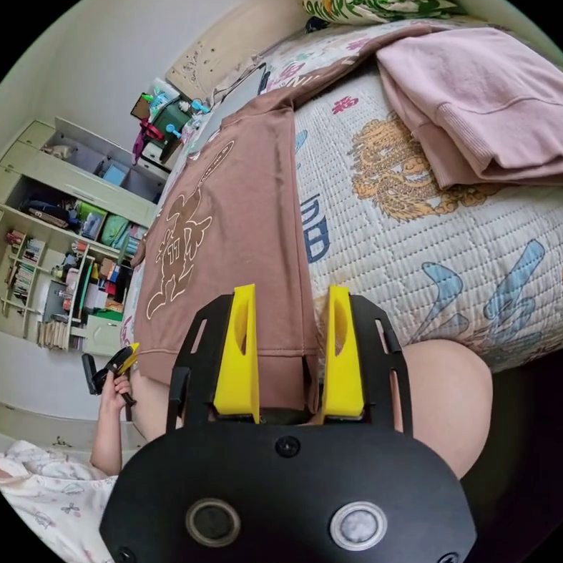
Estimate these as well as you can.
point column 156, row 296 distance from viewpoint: 55.1 centimetres
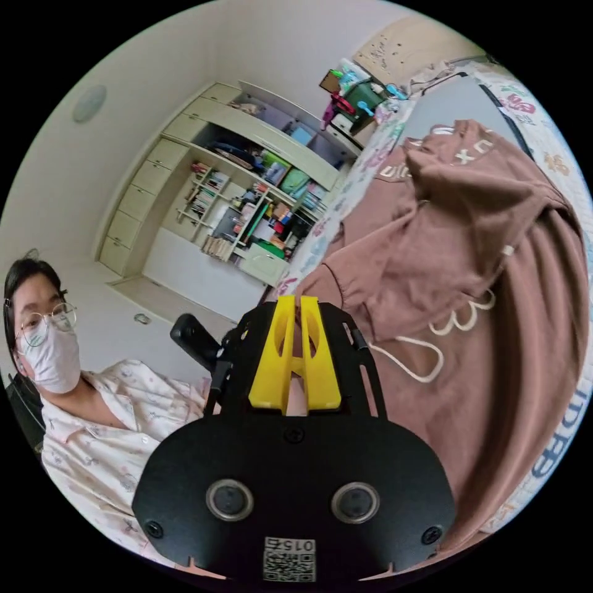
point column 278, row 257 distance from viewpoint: 318.2 centimetres
